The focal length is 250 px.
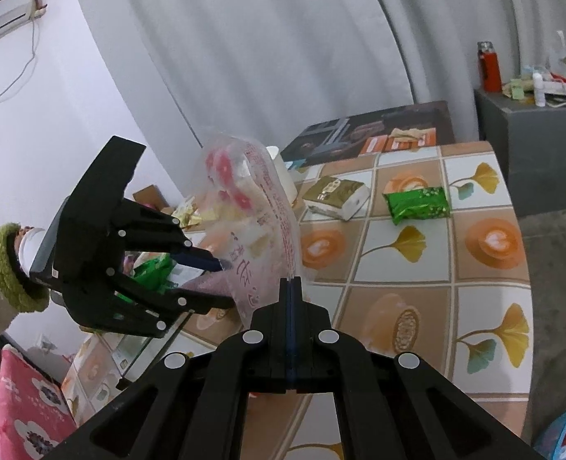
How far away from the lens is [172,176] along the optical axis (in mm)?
1214

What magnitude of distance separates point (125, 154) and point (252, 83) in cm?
106.2

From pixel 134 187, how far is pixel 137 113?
1.757 feet

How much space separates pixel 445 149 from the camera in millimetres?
295

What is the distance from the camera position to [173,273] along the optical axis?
1.190 ft

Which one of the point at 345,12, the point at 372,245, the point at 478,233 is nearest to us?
the point at 478,233

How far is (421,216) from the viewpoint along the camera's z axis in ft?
0.80

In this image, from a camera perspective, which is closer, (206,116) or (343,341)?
(343,341)

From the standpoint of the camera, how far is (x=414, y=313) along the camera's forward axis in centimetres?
17.7

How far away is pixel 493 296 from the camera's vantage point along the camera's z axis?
0.479 ft

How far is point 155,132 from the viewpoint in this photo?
43.65 inches

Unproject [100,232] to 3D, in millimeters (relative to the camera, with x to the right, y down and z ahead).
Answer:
(-93, 2, 105)

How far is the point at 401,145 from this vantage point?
0.50 meters

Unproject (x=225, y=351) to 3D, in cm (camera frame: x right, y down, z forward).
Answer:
(-1.8, 3.8, 7.2)

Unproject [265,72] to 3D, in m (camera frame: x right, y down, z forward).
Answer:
(-0.084, -0.681, 0.953)

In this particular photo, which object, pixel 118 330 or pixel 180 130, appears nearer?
pixel 118 330

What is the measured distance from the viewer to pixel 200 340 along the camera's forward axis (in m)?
0.26

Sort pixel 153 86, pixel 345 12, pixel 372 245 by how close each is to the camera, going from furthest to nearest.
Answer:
pixel 153 86 → pixel 345 12 → pixel 372 245

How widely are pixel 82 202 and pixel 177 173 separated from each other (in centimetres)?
125.5

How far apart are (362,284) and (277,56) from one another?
3.343ft

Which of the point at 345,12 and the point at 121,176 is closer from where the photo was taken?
the point at 121,176

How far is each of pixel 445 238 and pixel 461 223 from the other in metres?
0.03

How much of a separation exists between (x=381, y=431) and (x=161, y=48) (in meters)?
1.53
